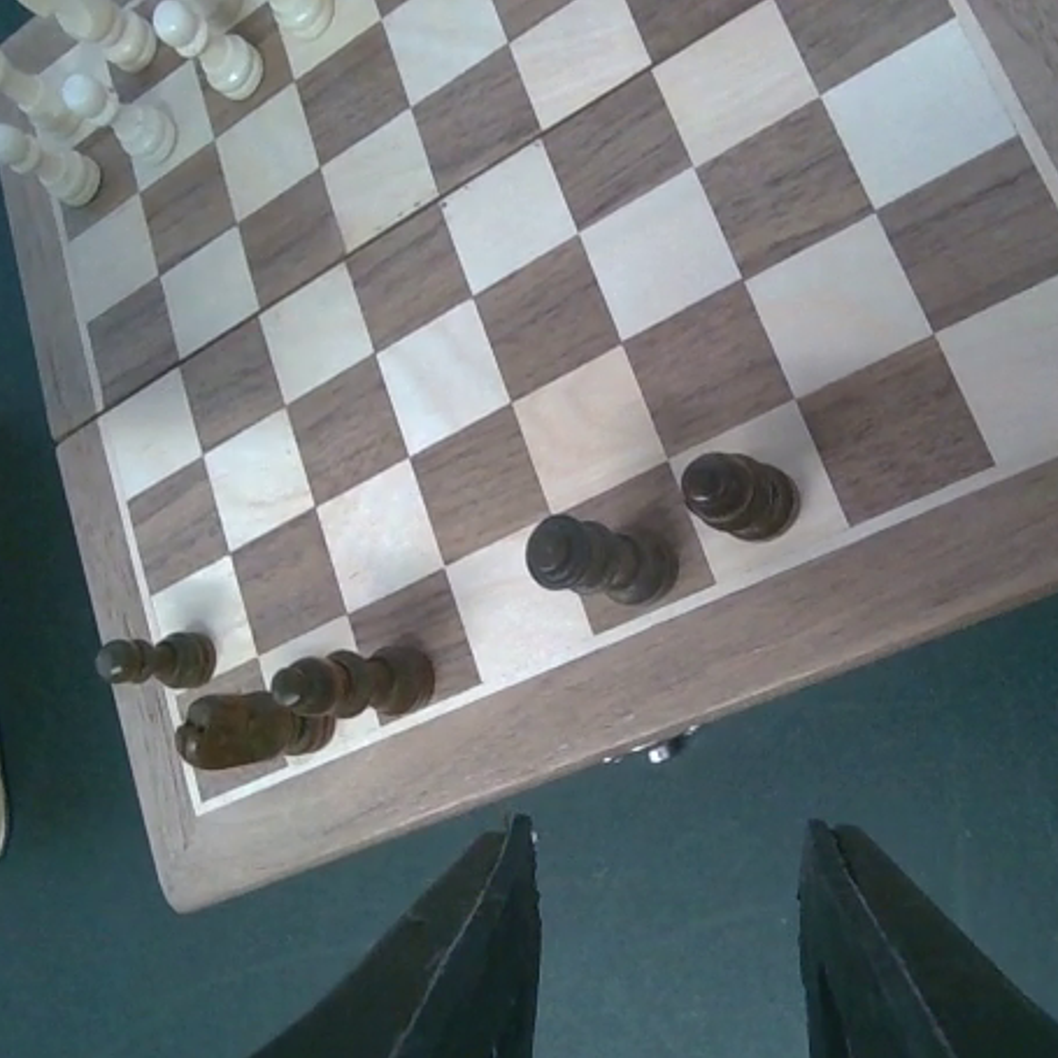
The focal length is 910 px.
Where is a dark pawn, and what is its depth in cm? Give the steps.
Pixel: (747, 498)
Endpoints: (726, 530), (753, 461)
Size in pixels = sqrt((753 - 726)^2 + (530 - 461)^2) = 74 px
True size ≈ 1.3 cm
Distance = focal length * true size / size in pixels = 910 * 1.3 / 74 = 16.0 cm
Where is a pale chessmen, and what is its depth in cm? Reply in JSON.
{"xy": [63, 170], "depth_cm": 26.7}
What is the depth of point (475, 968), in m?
0.07
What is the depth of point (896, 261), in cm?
18.7
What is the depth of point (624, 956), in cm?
22.1
